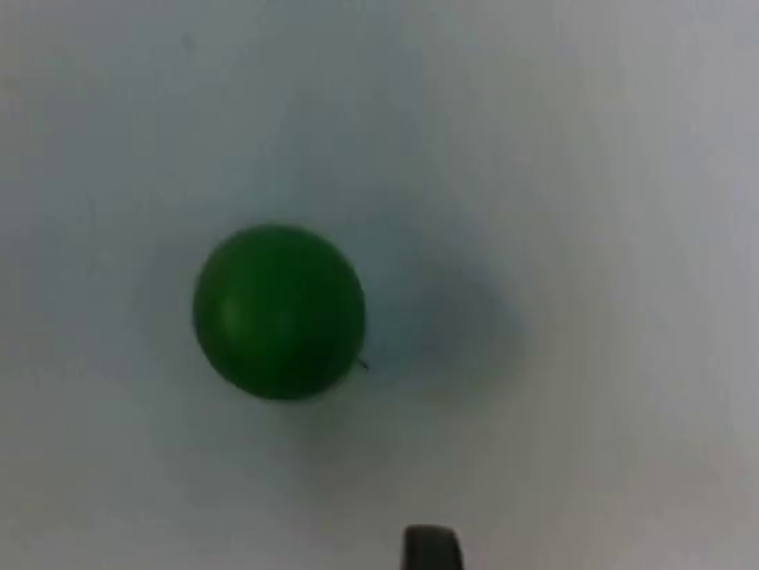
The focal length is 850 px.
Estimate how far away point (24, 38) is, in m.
0.26
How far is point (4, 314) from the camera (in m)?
0.26
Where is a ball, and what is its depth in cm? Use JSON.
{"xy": [280, 311], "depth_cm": 20.2}
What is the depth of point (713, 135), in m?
0.22
